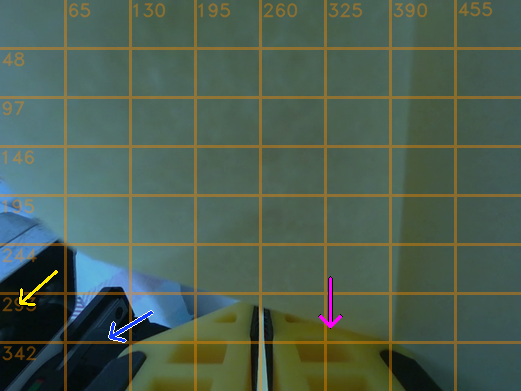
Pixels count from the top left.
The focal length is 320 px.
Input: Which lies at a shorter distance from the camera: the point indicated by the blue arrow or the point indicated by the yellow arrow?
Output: The point indicated by the yellow arrow
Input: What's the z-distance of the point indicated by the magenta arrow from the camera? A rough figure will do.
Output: Roughly 7 cm
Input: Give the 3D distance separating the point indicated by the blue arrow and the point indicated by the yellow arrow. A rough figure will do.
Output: Roughly 5 cm
